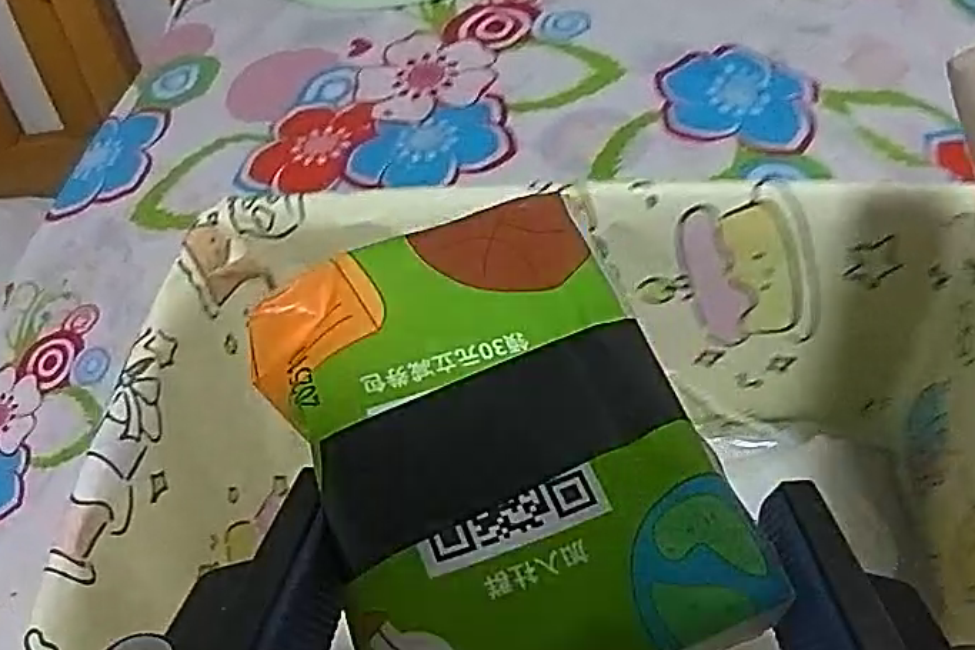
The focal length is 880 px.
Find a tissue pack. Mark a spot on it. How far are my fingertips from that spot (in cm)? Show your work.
Where the fingertips would meet: at (548, 491), depth ~ 13.1 cm
Tissue pack: at (528, 480), depth ~ 10.6 cm
Forward = object depth - fingertip depth = 10.6 - 13.1 = -2.5 cm
Right of the fingertips ~ -0.2 cm
Down from the fingertips ~ -0.8 cm
Distance = sqrt(forward**2 + right**2 + down**2) = sqrt((-2.5)**2 + (-0.2)**2 + (-0.8)**2) = 2.6 cm
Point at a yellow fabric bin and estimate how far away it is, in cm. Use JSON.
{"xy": [900, 292], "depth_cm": 20.5}
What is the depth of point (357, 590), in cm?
9.8
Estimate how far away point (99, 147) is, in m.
0.41
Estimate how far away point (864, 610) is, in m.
0.09
